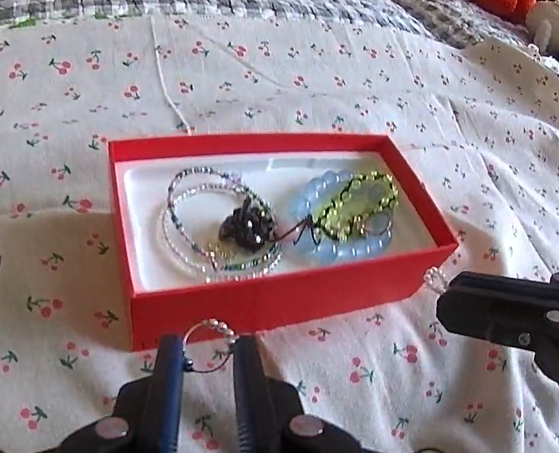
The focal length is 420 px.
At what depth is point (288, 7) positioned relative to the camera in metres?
0.42

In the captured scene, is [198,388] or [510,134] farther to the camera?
[510,134]

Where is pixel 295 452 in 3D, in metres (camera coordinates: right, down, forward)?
(0.005, 0.044, 0.073)

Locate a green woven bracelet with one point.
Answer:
[358,204]

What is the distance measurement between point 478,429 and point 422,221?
12.9 cm

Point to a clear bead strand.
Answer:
(179, 235)

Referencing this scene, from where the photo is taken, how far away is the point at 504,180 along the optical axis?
377mm

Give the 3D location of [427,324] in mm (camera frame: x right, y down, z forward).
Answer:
(96, 60, 248)

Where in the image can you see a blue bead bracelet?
(327,245)

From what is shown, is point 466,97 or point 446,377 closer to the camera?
point 446,377

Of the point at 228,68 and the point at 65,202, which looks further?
the point at 228,68

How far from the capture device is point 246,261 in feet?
0.64

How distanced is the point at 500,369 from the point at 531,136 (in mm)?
320

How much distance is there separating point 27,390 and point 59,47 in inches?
10.61

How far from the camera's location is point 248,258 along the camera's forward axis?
19.7cm

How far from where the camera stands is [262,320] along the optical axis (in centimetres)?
20.3

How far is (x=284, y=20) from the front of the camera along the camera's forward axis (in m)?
0.39

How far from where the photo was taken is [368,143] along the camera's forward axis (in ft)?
0.88

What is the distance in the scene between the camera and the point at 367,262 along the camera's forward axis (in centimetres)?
19.3

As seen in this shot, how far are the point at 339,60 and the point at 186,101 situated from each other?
18.2cm
